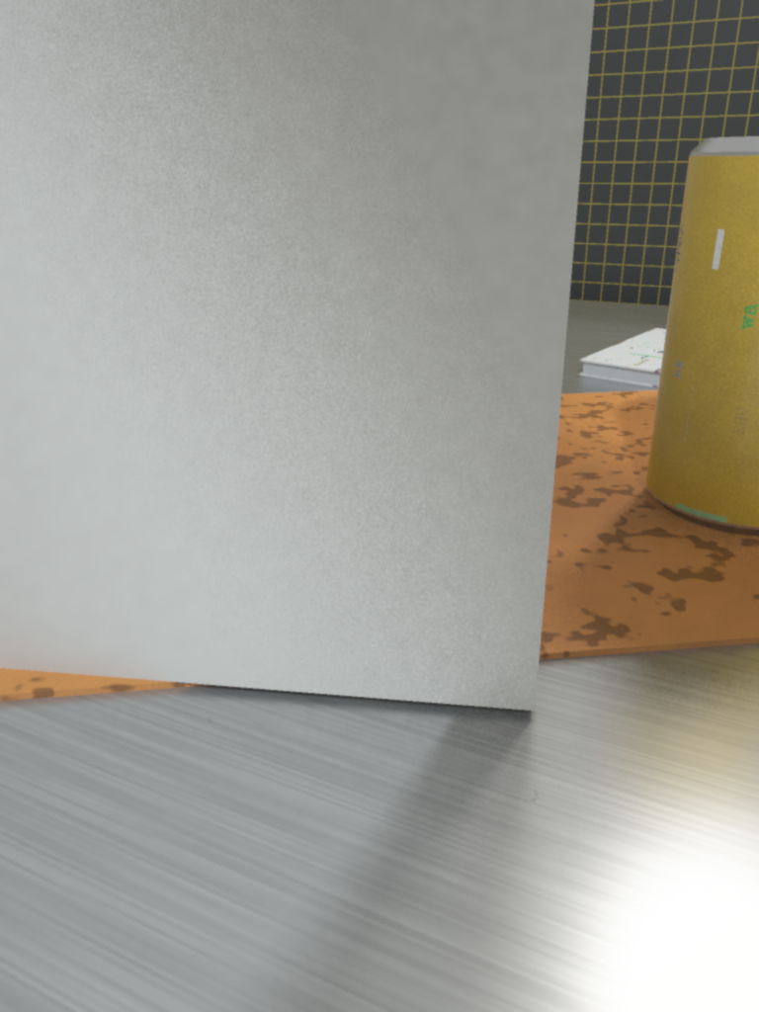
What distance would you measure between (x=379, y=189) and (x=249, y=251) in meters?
0.027

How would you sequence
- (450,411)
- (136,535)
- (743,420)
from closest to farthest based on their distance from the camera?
(450,411), (136,535), (743,420)

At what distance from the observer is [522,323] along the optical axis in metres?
0.151

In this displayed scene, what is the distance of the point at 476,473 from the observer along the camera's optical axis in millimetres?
164

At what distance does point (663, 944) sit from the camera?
0.434 feet

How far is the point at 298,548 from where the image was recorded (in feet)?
0.581

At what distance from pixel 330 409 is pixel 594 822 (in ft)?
0.317

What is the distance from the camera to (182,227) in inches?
6.02

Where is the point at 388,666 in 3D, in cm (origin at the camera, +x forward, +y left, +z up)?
(18.6, -0.2, -3.7)

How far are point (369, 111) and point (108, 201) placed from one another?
0.172ft

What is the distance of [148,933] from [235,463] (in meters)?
0.089

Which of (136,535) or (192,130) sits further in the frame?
(136,535)

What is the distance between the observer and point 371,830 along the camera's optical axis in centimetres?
15.5

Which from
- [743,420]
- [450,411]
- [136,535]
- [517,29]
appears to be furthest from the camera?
[743,420]

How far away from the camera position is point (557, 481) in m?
0.315

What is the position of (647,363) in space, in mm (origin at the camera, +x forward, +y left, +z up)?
(462, -154, 82)

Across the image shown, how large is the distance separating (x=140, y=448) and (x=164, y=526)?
0.061ft

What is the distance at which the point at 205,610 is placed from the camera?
187mm

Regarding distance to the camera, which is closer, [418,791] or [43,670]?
[418,791]

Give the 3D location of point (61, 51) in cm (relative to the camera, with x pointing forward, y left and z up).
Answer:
(14.4, 5.7, 8.1)

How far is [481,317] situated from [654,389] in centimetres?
32.3

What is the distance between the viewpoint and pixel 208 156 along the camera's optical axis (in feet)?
0.483
